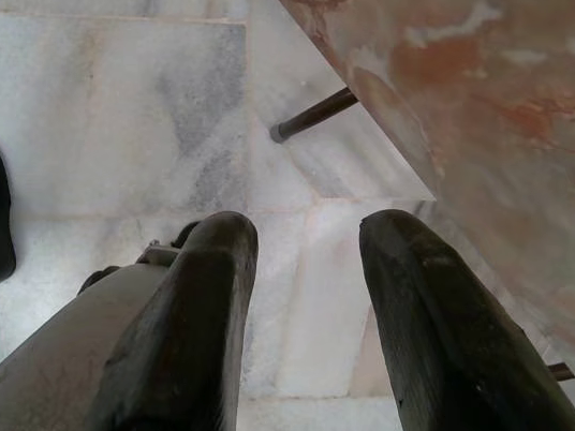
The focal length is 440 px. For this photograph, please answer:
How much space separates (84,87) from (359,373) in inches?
23.89

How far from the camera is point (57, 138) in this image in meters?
0.603

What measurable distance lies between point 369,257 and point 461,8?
13.6cm

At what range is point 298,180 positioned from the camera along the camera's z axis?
65.5 cm

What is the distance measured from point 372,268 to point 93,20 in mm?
622

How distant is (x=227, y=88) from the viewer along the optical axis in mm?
621

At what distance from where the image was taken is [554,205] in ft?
0.801

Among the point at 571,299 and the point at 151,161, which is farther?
the point at 151,161

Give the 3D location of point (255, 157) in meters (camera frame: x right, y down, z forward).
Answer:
(-0.048, -0.087, 0.641)

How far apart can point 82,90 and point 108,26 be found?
0.318ft

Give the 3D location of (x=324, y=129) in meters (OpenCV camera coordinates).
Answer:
(0.055, -0.131, 0.648)

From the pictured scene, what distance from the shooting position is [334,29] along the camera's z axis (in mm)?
303

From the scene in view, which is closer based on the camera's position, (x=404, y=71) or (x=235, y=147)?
(x=404, y=71)

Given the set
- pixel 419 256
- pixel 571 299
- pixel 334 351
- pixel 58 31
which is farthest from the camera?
pixel 334 351

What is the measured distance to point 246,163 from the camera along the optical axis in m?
0.641

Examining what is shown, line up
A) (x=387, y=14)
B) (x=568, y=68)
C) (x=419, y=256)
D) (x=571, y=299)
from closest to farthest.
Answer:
1. (x=419, y=256)
2. (x=568, y=68)
3. (x=387, y=14)
4. (x=571, y=299)

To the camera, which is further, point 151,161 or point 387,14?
point 151,161

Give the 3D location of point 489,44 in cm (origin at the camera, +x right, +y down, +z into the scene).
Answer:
(9.2, -7.8, 19.1)

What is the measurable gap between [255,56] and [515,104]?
475mm

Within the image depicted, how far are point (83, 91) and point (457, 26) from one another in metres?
0.548

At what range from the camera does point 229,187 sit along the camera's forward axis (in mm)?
643

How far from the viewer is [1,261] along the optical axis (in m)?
0.598

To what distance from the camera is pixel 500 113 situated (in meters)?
0.222
